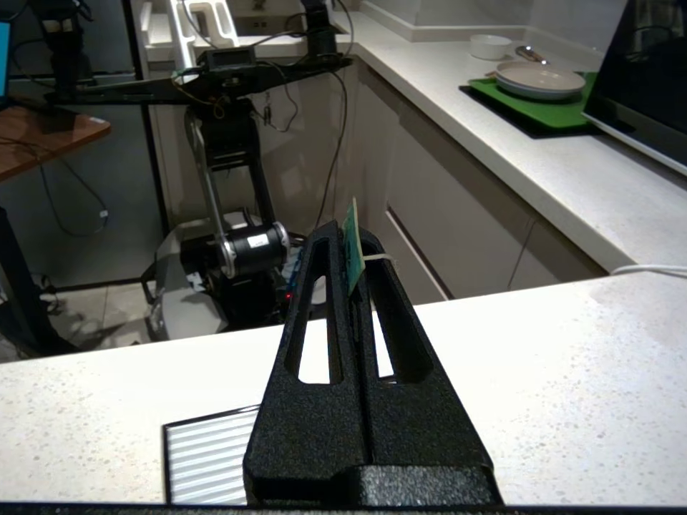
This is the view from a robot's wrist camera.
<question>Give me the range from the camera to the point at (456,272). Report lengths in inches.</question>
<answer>~44.1 in</answer>
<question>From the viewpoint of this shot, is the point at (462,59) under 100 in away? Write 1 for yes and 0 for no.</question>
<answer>1</answer>
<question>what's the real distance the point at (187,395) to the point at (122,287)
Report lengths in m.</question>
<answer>~1.489 m</answer>
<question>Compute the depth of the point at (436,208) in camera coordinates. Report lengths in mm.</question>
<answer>~1165 mm</answer>
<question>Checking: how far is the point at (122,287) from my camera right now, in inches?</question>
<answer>~67.7 in</answer>
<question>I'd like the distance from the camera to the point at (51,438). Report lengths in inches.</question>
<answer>~14.2 in</answer>
